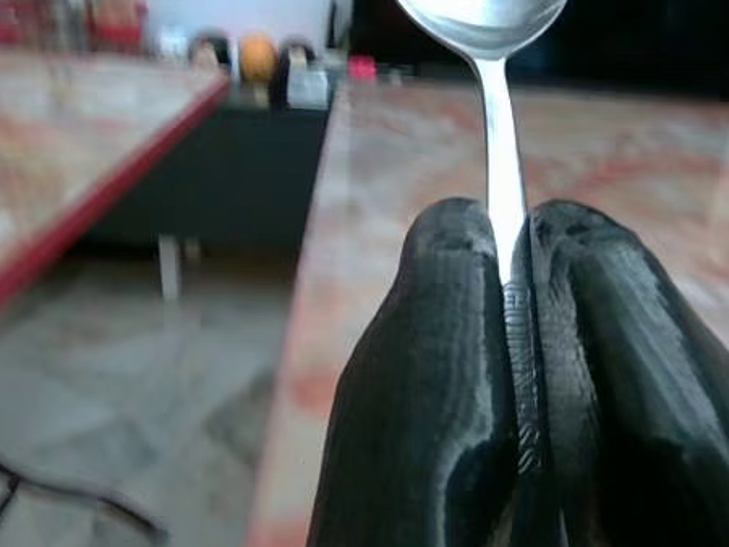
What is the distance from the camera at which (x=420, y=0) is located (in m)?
0.12

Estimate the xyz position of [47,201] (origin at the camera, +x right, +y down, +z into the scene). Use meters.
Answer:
(-0.208, -0.048, 0.437)

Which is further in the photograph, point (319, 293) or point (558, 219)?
point (319, 293)

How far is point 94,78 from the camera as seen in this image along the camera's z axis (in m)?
0.81

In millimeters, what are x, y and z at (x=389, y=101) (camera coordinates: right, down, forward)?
(31, -221, 819)

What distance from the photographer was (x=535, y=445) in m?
0.07

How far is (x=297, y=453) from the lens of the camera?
0.795 feet

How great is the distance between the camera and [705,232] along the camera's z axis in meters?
0.47

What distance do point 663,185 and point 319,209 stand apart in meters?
0.32

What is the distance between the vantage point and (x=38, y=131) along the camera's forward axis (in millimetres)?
583

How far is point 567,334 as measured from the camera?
0.07 m

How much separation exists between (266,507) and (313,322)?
0.12 meters

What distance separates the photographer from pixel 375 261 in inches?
15.21

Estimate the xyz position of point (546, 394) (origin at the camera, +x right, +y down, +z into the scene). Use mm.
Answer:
(20, 14, 73)

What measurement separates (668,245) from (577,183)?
0.426ft

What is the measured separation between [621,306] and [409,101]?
79.6cm

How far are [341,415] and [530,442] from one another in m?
0.02

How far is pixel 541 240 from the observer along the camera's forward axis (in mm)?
84

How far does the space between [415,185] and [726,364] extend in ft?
1.52
